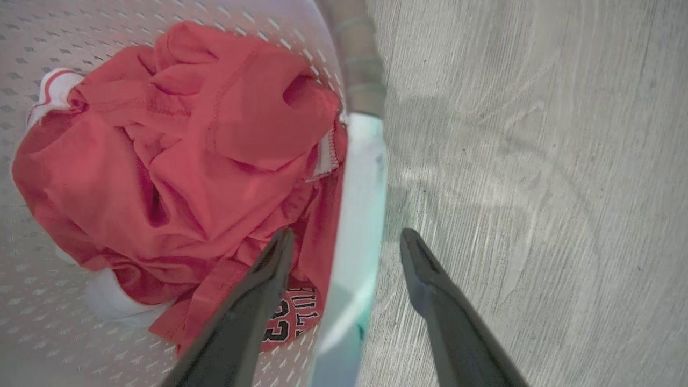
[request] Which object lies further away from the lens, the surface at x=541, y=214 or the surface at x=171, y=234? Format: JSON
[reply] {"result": "surface at x=541, y=214"}
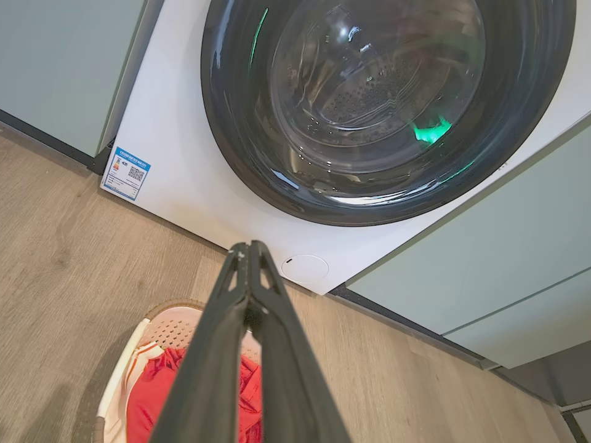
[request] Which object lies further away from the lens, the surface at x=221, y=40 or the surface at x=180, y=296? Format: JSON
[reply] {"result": "surface at x=180, y=296"}
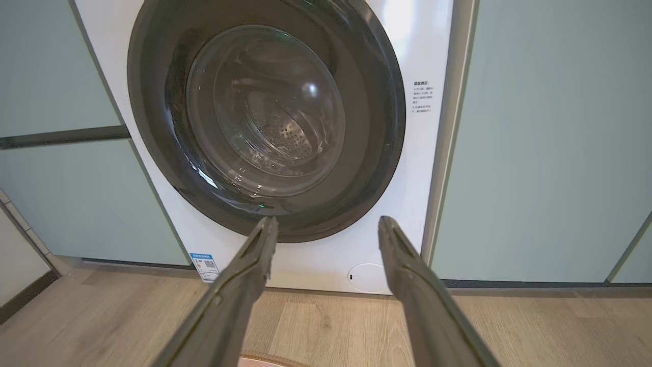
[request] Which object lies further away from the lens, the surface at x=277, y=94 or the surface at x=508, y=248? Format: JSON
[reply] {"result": "surface at x=508, y=248"}
